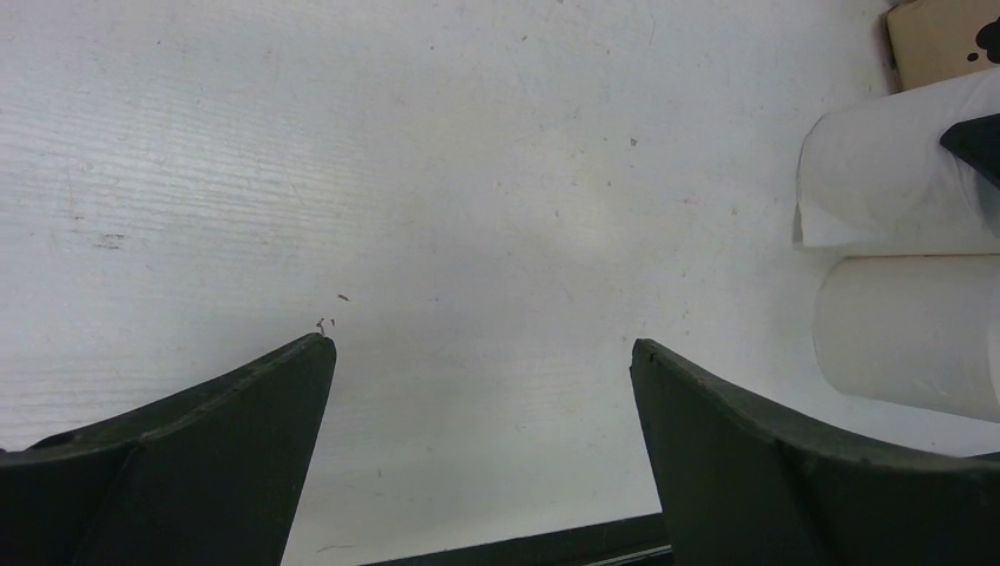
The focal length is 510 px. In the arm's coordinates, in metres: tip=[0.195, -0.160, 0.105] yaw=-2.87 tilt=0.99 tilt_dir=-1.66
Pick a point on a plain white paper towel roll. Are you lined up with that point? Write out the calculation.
Plain white paper towel roll: pixel (907, 309)
Going straight down, the gripper lands at: (388, 327)
Gap right in the picture: about 0.314 m
Gap up in the picture: about 0.008 m
Picture right, in the arm's axes = (cos(yaw), sin(yaw)) = (cos(-2.87), sin(-2.87)) = (-0.963, -0.268)
Picture up, in the arm's axes = (-sin(yaw), cos(yaw)) = (0.268, -0.963)
Move = gap right * picture right + gap up * picture up = 0.314 * (-0.963, -0.268) + 0.008 * (0.268, -0.963) = (-0.300, -0.092) m
Target = tip + move = (0.195, -0.160) + (-0.300, -0.092) = (-0.105, -0.252) m
Length of the move = sqrt((-0.300)^2 + (-0.092)^2) = 0.314 m
Lined up (within 0.02 m)? 0.314 >= 0.02, so no
